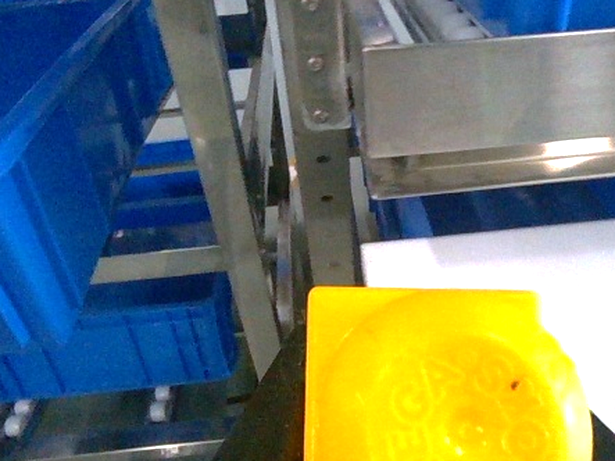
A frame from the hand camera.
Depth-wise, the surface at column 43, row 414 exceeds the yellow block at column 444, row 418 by thirty-seven inches.
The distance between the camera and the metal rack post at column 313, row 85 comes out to seventeen inches.
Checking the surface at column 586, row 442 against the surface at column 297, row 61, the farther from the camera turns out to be the surface at column 297, row 61.
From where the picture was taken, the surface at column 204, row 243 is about twenty-four inches away.
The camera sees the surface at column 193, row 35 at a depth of seventeen inches.
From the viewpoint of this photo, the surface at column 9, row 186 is fifteen inches away.
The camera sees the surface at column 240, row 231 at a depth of twenty-two inches.
